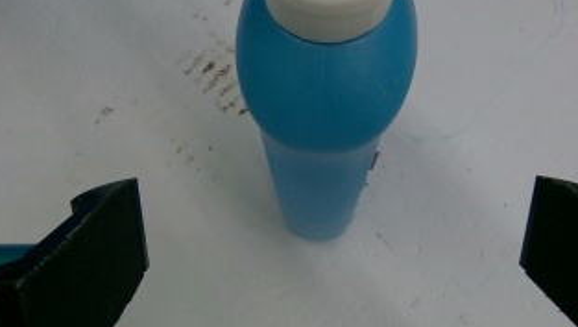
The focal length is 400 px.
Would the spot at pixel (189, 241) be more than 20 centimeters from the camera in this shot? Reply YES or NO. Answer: YES
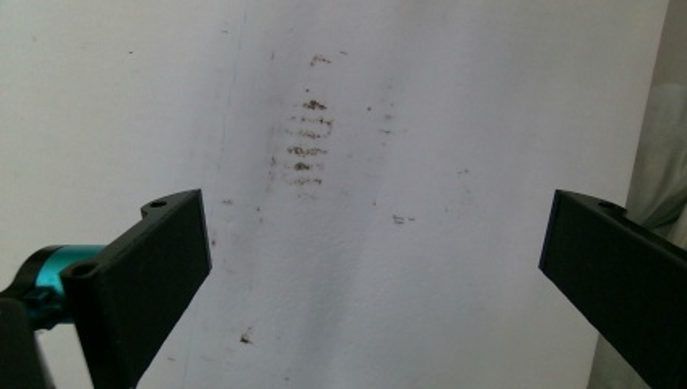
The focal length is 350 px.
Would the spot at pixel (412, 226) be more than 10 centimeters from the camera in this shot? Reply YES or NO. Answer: YES
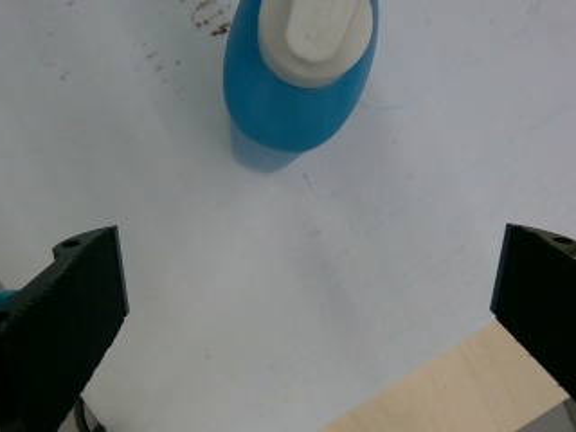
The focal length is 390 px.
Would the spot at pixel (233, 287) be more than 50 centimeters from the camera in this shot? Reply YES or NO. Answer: NO
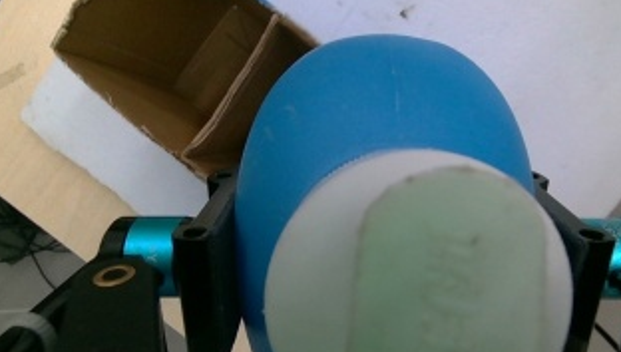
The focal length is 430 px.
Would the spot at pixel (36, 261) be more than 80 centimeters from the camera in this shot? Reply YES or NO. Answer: YES
